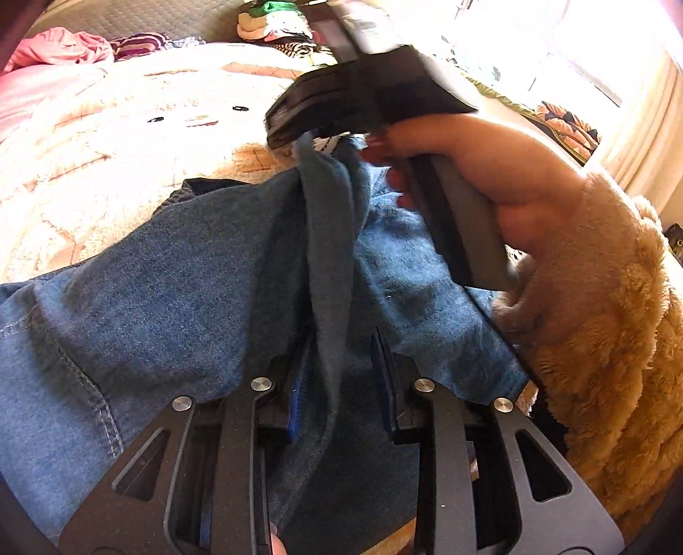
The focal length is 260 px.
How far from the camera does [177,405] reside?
0.198 ft

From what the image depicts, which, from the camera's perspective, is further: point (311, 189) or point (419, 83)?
point (311, 189)

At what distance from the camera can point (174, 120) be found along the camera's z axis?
228mm

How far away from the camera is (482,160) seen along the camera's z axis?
8.2 cm

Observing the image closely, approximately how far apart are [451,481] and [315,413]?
6.6cm

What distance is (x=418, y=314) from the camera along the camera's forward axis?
150 mm

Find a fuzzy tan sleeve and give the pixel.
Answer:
(598, 299)

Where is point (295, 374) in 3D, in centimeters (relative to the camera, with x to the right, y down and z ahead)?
(-1.5, 3.4, 8.3)

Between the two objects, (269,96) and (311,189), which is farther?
(269,96)

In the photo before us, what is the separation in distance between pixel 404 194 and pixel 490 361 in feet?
0.401

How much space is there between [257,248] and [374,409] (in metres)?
0.089

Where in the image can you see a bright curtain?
[632,141]

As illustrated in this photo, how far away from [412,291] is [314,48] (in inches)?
69.32

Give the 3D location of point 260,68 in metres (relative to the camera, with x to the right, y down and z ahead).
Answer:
(-0.191, -0.487, 0.464)

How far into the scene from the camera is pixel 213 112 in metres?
0.257

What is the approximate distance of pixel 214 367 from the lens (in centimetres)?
7.8

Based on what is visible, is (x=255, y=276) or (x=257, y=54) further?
(x=257, y=54)

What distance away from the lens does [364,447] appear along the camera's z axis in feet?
0.325

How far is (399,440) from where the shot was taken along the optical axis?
6.3cm
